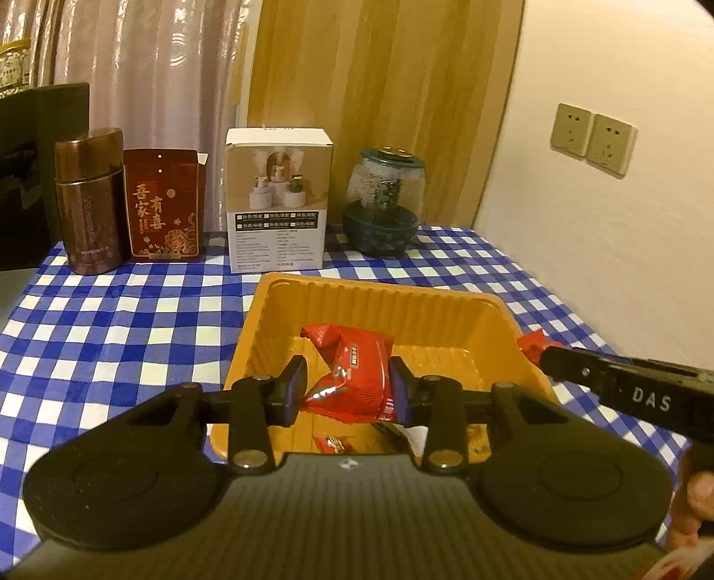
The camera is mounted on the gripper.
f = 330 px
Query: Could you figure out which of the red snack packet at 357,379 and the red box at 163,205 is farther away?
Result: Between the red snack packet at 357,379 and the red box at 163,205, the more distant from the lens is the red box.
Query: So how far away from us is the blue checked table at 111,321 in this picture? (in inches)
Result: From the lens, the blue checked table at 111,321 is about 12.5 inches away.
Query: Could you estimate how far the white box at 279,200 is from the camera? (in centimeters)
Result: In this image, the depth of the white box at 279,200 is roughly 41.1 centimeters.
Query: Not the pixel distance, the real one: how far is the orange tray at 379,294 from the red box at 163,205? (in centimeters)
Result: The vector from the orange tray at 379,294 to the red box at 163,205 has a length of 30.8 centimeters.
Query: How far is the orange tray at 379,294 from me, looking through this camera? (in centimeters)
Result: Looking through the camera, the orange tray at 379,294 is about 35.1 centimeters away.
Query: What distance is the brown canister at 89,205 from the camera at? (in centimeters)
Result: Seen from the camera, the brown canister at 89,205 lies at a depth of 33.5 centimeters.
